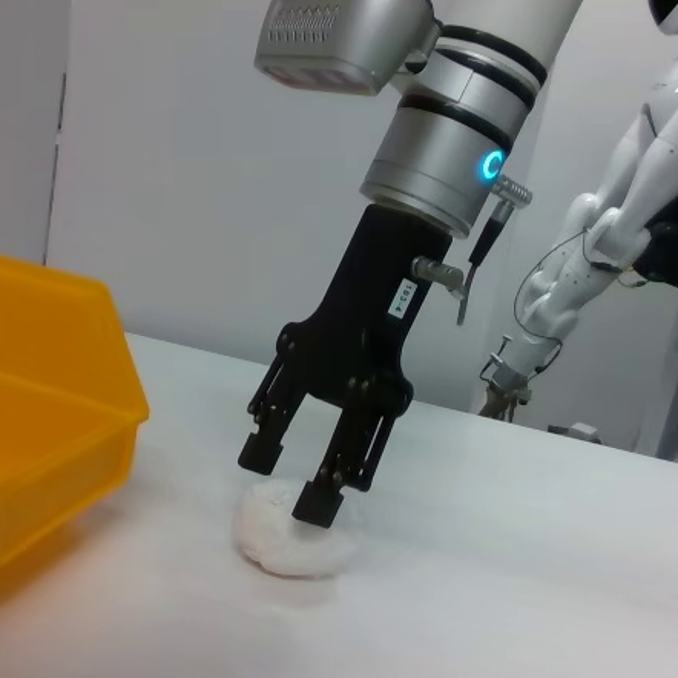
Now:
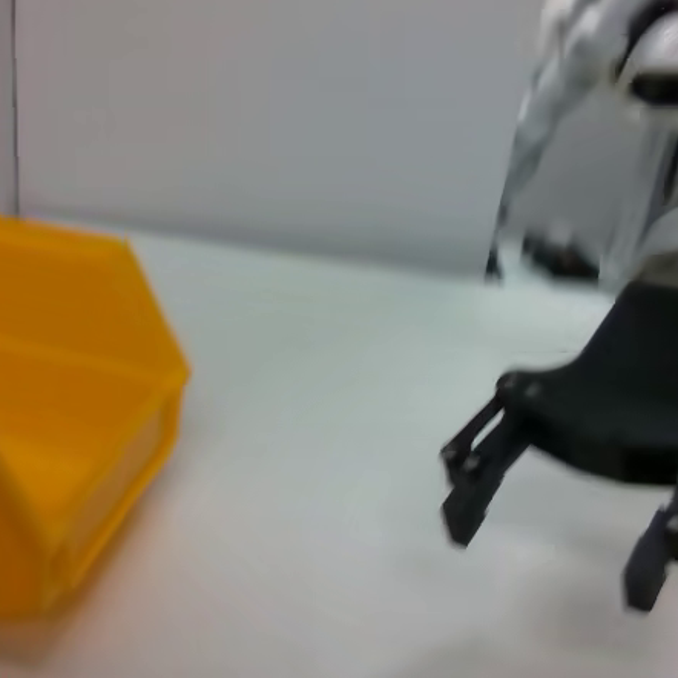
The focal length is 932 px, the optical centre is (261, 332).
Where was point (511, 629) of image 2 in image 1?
[417, 677]
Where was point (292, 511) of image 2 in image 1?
[229, 558]
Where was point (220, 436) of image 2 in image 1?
[177, 493]
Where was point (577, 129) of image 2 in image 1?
[604, 327]
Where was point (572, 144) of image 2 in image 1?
[599, 342]
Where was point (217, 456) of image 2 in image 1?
[169, 507]
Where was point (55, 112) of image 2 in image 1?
[85, 220]
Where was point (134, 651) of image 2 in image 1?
[47, 642]
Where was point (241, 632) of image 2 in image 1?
[153, 642]
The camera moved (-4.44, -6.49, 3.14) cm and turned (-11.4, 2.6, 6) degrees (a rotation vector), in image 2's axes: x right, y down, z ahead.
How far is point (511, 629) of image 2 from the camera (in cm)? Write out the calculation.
In image 1: (417, 677)
Lens distortion: small
Corrected for the turn = (417, 677) rotated by (11.4, -2.6, -6) degrees = (391, 462)
Shift in y = 462 - 629 = -167 px
Pixels from centre = 462 - 332 = 130 px
Depth = (focal length * move down - pixels from centre * move ahead) / shift = (932 * (-6.49) - 130 * 3.14) / (-167) = (-6048.68 - 408.2) / (-167) = -6456.88 / (-167) = 38.7 cm
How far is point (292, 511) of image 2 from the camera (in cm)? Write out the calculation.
In image 1: (229, 558)
Lens distortion: small
Corrected for the turn = (229, 558) rotated by (11.4, -2.6, -6) degrees = (202, 373)
Shift in y = 373 - 511 = -138 px
Pixels from centre = 373 - 332 = 41 px
Depth = (focal length * move down - pixels from centre * move ahead) / shift = (932 * (-6.49) - 41 * 3.14) / (-138) = (-6048.68 - 128.74) / (-138) = -6177.42 / (-138) = 44.8 cm
